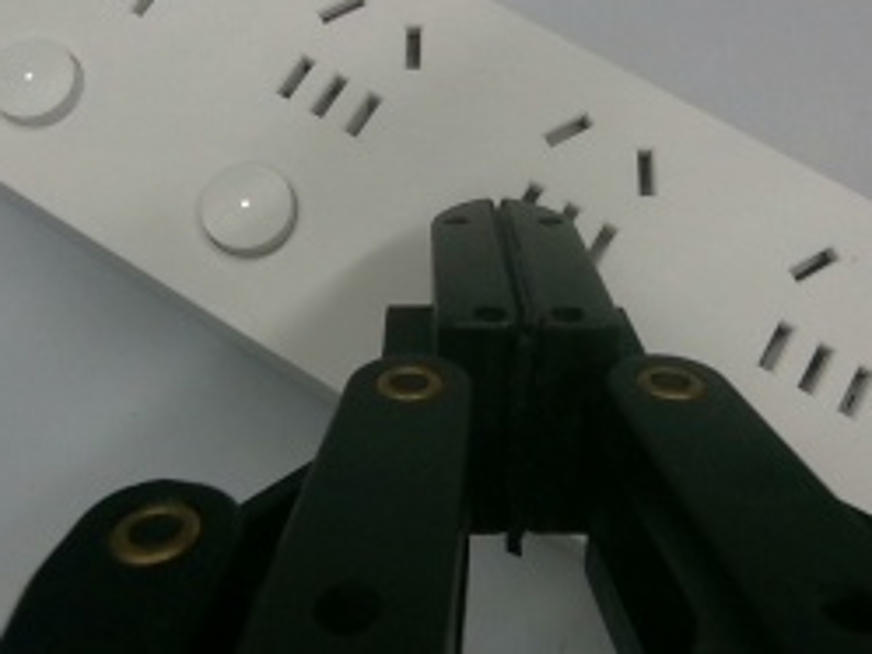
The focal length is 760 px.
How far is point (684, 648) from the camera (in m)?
0.062
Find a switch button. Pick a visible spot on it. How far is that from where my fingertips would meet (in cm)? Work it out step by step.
Where the fingertips would meet: pixel (475, 268), depth ≈ 10.8 cm
Switch button: pixel (246, 204), depth ≈ 11.5 cm
Forward = object depth - fingertip depth = 11.5 - 10.8 = 0.7 cm
Right of the fingertips ≈ -3.4 cm
Down from the fingertips ≈ -1.0 cm
Distance = √(forward² + right² + down²) = √(0.7² + (-3.4)² + (-1.0)²) = 3.6 cm
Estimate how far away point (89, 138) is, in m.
0.120
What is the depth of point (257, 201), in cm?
11.5
